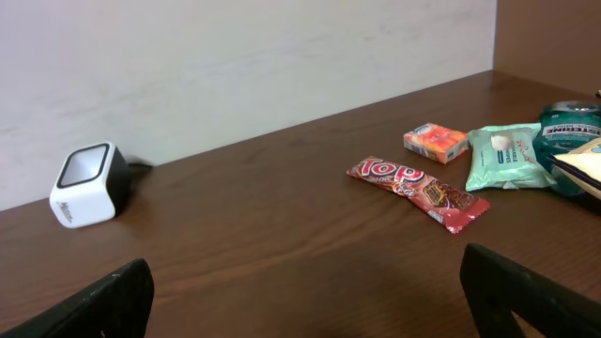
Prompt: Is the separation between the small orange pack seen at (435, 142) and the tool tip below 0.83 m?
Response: Yes

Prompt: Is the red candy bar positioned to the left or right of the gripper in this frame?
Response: Right

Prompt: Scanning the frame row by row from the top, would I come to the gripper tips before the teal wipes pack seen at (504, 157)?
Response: No

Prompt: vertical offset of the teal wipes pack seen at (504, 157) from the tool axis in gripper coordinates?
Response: Down: 0.058 m

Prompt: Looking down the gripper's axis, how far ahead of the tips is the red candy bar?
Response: 0.230 m

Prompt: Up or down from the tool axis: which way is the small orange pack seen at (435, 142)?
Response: Down

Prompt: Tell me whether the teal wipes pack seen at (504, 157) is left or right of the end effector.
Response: Right

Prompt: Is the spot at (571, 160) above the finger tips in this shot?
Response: Yes

